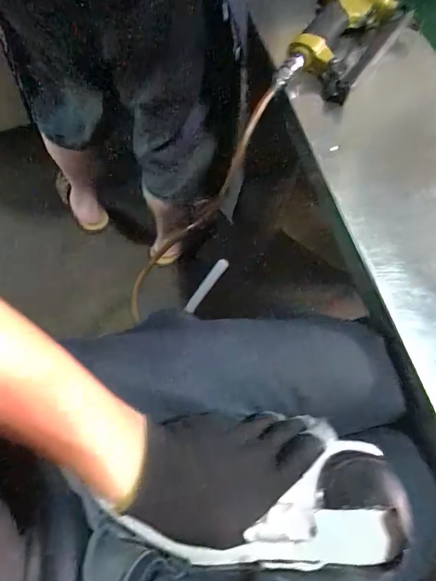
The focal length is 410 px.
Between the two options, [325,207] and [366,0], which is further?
[366,0]

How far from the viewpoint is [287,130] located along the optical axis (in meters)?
0.489

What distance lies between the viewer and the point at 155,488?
12.08 inches

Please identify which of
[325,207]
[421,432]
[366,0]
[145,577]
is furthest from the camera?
[366,0]

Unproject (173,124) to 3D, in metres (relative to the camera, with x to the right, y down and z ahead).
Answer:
(-0.070, -0.264, 0.629)

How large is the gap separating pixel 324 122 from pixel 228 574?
0.476 m

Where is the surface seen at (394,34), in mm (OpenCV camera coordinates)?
(234, -340, 518)

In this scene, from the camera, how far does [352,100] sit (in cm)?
48.7

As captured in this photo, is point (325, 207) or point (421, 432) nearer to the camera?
point (421, 432)

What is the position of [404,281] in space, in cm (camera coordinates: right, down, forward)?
(18.2, -0.9, 39.7)

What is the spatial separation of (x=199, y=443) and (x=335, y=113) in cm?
40.9

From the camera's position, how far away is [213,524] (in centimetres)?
30.0

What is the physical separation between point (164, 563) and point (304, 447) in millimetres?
149

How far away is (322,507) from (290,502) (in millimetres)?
23

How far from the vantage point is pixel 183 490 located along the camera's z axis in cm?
30.7

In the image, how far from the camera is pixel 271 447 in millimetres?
323

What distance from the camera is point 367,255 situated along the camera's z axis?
0.417 meters

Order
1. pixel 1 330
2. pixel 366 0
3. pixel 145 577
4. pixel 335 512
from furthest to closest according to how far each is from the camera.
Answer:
pixel 366 0
pixel 145 577
pixel 335 512
pixel 1 330

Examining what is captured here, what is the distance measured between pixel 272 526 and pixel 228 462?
0.051m

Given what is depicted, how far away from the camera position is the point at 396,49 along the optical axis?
1.719ft

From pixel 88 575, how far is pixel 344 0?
0.702 meters

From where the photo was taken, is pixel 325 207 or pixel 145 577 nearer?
pixel 145 577

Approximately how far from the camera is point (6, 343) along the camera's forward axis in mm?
260
